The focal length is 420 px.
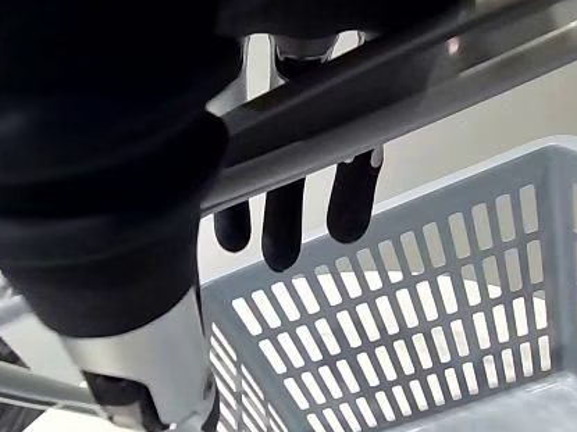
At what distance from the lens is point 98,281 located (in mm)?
62

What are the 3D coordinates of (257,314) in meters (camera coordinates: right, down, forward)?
(-0.022, 0.070, 0.294)

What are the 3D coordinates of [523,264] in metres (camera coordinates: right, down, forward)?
(0.146, 0.031, 0.291)

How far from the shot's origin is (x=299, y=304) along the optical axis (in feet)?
1.04

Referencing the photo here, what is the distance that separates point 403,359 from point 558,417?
11.0cm

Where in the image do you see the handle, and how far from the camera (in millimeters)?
[456, 31], 85 millimeters

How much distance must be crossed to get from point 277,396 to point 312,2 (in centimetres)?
29.2

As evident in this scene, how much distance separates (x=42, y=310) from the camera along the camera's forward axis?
0.07 metres

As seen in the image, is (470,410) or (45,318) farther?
(470,410)

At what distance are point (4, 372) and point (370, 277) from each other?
0.759 feet

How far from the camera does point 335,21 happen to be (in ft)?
0.28

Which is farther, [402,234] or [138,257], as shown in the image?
[402,234]

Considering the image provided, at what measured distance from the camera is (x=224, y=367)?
272 mm

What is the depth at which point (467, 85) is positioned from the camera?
9.2 centimetres

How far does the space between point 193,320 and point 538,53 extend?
0.275 feet

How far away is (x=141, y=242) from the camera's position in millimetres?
58

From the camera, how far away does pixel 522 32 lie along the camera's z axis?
0.277ft

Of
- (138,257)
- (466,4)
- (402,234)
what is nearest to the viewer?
(138,257)
